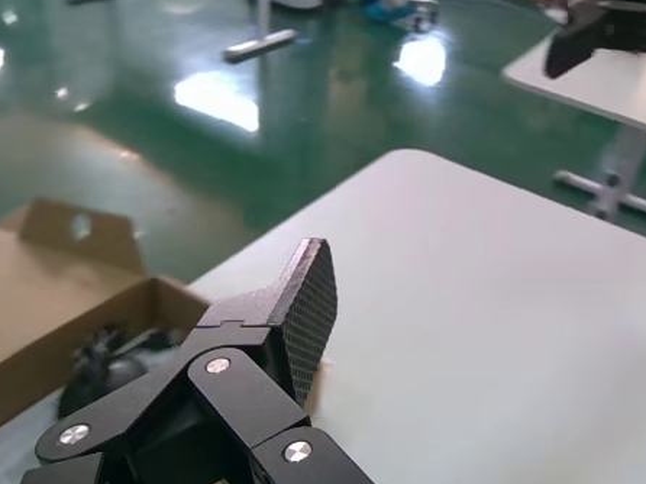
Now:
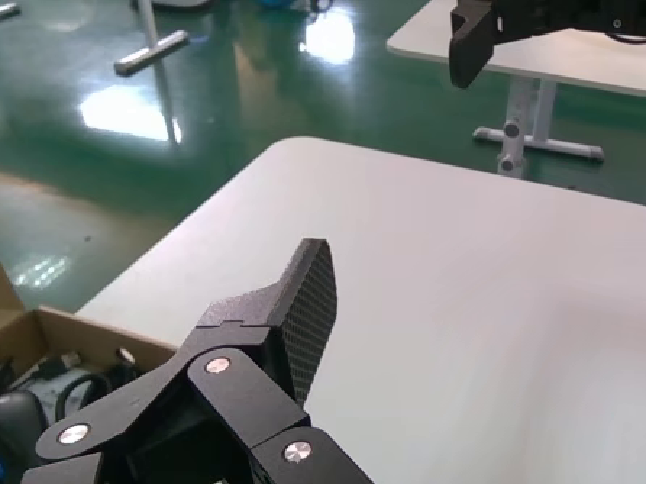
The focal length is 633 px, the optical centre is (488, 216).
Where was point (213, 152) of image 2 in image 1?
[298, 150]
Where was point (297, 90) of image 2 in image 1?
[384, 104]
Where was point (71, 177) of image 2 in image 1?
[165, 150]
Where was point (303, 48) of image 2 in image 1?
[396, 65]
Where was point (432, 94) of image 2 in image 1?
[514, 131]
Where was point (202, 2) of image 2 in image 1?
[313, 6]
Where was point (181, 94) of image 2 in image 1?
[279, 90]
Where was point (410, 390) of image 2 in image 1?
[513, 437]
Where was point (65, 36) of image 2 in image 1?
[181, 18]
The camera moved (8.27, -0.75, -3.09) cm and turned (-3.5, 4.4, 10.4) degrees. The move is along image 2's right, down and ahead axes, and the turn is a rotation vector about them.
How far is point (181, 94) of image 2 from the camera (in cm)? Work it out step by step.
In image 1: (279, 90)
Lens distortion: small
Without the rotation = (279, 90) rotated by (3.5, -4.4, -10.4) degrees = (197, 91)
Disparity in x = 197 − 181 = 16 px
Pixels from centre = 197 − 488 = -291 px
Depth = (focal length × move right − pixels from centre × move ahead) / disparity = (633 × 8.27 − (-291) × (-3.09)) / 16 = (5234.91 − 899.19) / 16 = 4335.72 / 16 = 271.0 cm
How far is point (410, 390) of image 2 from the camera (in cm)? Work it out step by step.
In image 1: (513, 437)
Lens distortion: small
Without the rotation = (513, 437) rotated by (3.5, -4.4, -10.4) degrees = (500, 391)
Disparity in x = 500 − 410 = 90 px
Pixels from centre = 500 − 488 = 12 px
Depth = (focal length × move right − pixels from centre × move ahead) / disparity = (633 × 8.27 − 12 × (-3.09)) / 90 = (5234.91 − (-37.08)) / 90 = 5271.99 / 90 = 58.6 cm
